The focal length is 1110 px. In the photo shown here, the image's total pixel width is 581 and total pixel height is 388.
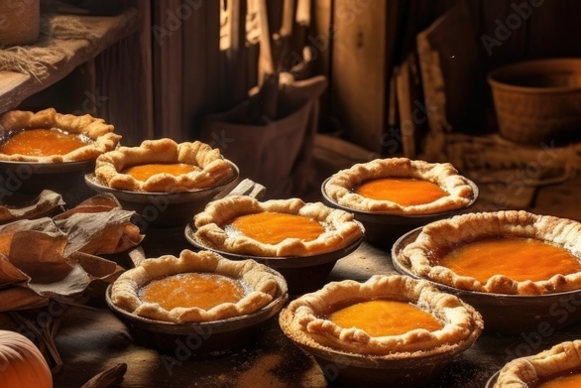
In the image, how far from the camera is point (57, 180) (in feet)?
14.2

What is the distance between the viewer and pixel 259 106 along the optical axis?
7524 mm

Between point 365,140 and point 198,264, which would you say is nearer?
point 198,264

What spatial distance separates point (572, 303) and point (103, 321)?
4.66 ft

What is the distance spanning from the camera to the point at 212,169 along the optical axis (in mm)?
4154

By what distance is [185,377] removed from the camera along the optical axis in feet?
10.1

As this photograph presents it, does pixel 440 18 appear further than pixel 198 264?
Yes

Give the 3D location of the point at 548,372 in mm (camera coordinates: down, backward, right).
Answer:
(458, -2862, 663)

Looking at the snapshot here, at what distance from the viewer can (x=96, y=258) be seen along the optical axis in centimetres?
346

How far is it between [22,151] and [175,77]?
2.34m

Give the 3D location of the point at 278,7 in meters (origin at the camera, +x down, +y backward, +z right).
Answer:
(-1.49, -8.86, -0.10)

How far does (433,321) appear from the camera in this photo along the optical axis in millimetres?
3127

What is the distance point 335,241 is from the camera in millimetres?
3599

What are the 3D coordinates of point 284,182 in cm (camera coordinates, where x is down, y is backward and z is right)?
(-8, -778, -5)

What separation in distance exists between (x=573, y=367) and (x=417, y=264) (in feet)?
2.25

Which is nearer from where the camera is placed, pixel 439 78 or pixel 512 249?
pixel 512 249

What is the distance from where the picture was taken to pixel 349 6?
8.96 m

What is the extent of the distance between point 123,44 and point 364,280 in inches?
106

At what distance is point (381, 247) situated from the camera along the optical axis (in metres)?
4.08

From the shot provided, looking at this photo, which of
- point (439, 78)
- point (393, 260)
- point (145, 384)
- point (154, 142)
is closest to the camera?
point (145, 384)

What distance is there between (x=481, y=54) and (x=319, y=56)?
1.43 m

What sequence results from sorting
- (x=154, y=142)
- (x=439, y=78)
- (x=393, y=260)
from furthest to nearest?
(x=439, y=78), (x=154, y=142), (x=393, y=260)

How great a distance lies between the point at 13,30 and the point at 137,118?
1.27m
